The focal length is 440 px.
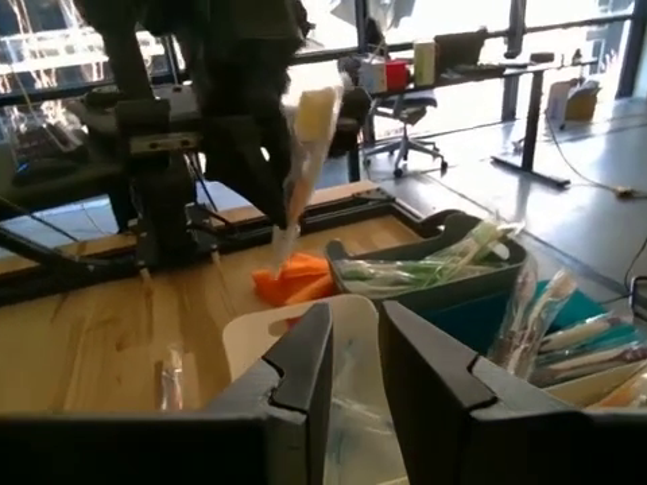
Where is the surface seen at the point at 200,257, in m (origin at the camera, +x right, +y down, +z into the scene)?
(-0.193, 0.024, 0.681)

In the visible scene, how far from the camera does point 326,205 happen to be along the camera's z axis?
0.798 m

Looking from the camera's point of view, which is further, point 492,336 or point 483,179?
point 483,179

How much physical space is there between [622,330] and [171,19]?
0.448 meters

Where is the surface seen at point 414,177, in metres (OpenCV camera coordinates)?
(0.709, -0.511, 3.415)

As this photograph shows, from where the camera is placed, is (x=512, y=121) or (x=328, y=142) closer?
(x=328, y=142)

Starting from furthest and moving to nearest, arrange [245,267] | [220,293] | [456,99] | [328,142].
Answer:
[456,99], [245,267], [220,293], [328,142]

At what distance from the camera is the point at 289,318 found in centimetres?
42.0

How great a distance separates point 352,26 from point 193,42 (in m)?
3.507

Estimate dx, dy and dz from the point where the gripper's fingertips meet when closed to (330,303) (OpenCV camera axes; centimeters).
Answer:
(-0.3, 4.1, 31.4)

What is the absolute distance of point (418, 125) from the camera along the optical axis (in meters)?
4.017

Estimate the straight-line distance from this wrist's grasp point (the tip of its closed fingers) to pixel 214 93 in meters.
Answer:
0.234

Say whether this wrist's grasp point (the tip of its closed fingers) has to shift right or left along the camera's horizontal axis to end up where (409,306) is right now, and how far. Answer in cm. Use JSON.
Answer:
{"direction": "right", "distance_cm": 7.2}

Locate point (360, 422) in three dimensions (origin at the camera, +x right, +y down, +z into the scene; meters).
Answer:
(0.026, 0.125, 0.302)

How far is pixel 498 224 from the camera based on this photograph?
0.497m

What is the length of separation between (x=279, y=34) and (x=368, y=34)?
357.4 cm

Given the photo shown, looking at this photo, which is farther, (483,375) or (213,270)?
(213,270)

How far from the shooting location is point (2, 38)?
113.12 inches

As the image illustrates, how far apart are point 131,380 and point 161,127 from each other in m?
0.296

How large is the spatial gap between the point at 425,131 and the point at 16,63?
10.681 ft

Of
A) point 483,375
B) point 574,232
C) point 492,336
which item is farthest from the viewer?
point 574,232

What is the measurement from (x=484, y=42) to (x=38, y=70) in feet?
9.902

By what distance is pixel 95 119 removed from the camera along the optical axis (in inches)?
44.25

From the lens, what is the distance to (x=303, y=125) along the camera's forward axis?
0.207 metres

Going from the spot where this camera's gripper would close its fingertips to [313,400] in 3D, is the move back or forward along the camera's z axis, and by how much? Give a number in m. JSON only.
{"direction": "back", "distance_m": 0.046}

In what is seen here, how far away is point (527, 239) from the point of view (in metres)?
2.370

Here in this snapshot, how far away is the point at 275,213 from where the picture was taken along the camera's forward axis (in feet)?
0.910
